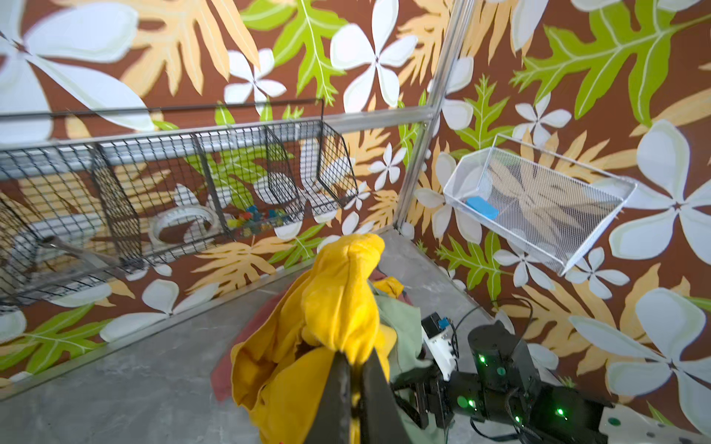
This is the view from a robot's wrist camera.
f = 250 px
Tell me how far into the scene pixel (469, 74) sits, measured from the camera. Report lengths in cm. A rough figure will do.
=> 61
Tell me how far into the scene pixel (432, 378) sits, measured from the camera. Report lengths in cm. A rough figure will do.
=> 39
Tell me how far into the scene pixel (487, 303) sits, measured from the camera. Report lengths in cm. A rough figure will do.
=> 74
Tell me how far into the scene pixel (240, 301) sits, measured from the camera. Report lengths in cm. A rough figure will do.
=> 63
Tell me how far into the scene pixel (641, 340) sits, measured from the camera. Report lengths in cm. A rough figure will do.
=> 47
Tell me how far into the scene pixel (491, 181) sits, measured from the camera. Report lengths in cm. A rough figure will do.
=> 63
